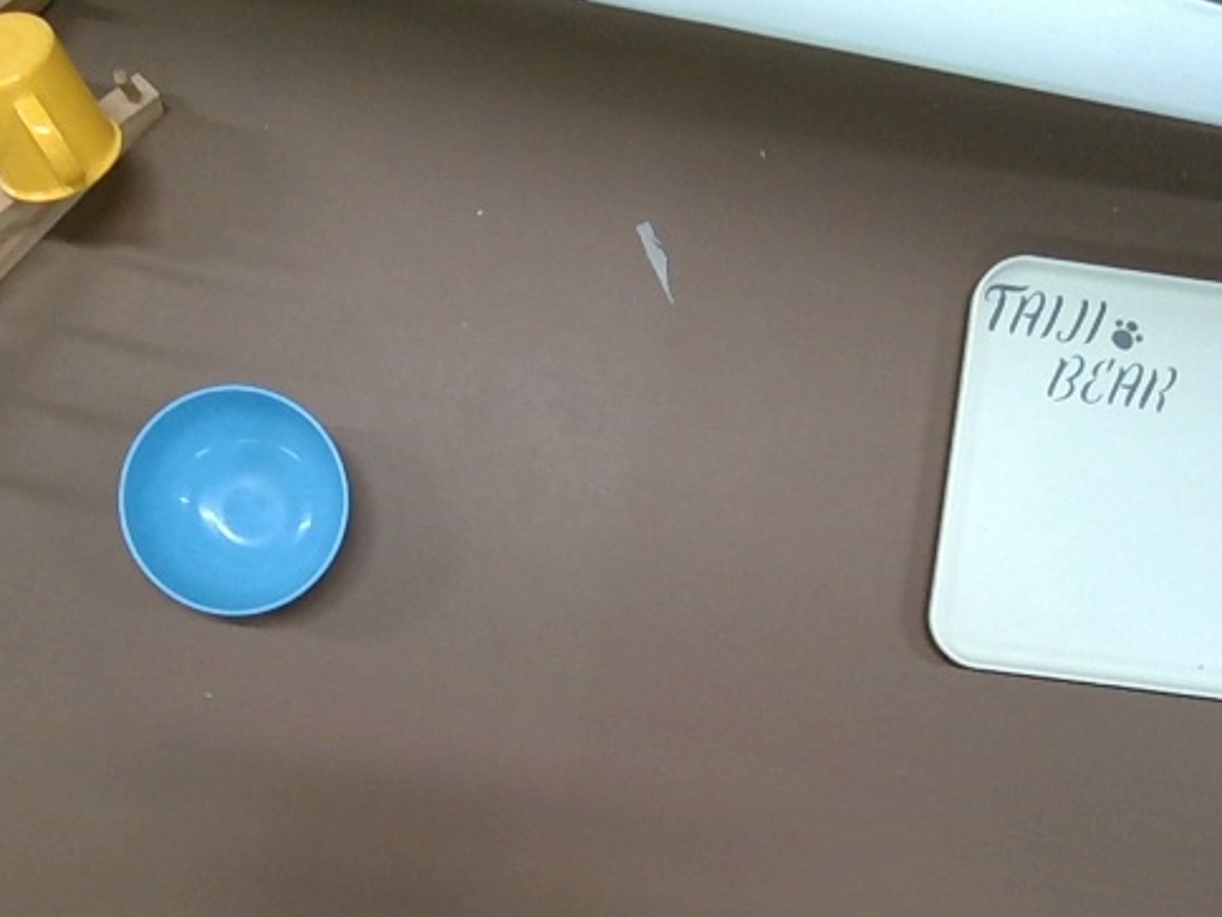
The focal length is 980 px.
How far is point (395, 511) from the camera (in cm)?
62.4
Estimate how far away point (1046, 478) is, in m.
0.625
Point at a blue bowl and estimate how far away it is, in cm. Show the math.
Location: (233, 483)
Opposite edges: (233, 385), (233, 615)
Size in the image = 615 - 385 = 230 px
Physical size ≈ 13.7 cm
Distance = focal length × physical size / size in the image = 980 × 13.7 / 230 = 58.4 cm
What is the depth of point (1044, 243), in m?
0.625
